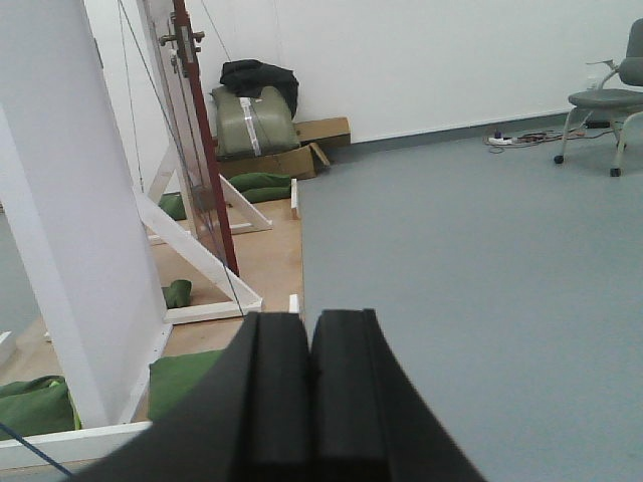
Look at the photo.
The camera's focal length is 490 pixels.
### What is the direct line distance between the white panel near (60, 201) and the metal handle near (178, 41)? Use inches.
28.9 inches

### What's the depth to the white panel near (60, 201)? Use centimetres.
125.6 centimetres

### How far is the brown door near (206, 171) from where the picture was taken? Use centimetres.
186.5 centimetres

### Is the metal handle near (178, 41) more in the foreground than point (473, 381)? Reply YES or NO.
NO

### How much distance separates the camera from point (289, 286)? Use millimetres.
2106 millimetres

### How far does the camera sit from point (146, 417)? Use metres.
1.418 metres

